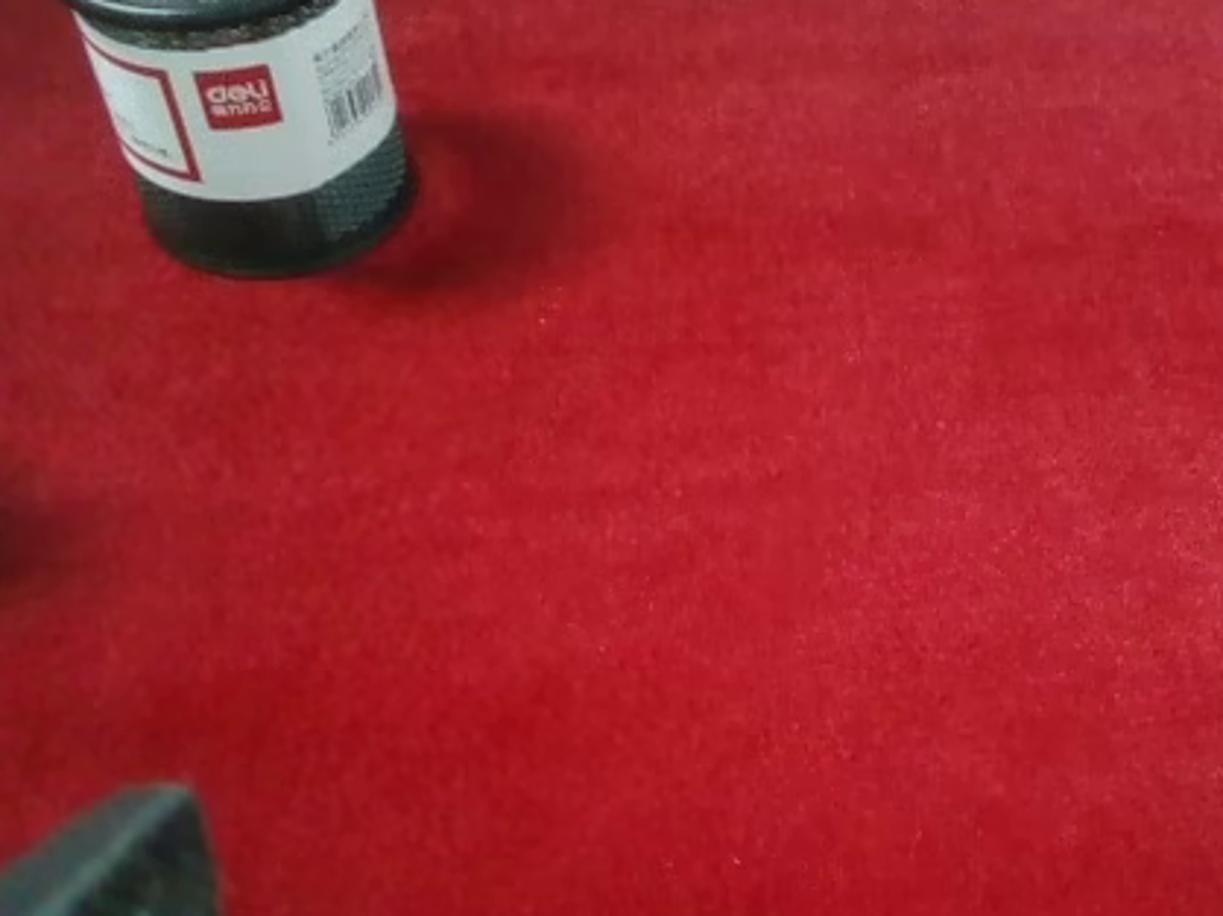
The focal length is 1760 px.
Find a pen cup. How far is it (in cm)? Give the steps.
Location: (223, 59)
Opposite edges: (94, 78), (380, 36)
Size in pixels = sqrt((380 - 94)^2 + (78 - 36)^2) = 289 px
Real size ≈ 7.9 cm
Depth = focal length * real size / size in pixels = 1760 * 7.9 / 289 = 48.1 cm
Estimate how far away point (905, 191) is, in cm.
57.3
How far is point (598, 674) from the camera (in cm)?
44.2
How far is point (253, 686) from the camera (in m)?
0.440
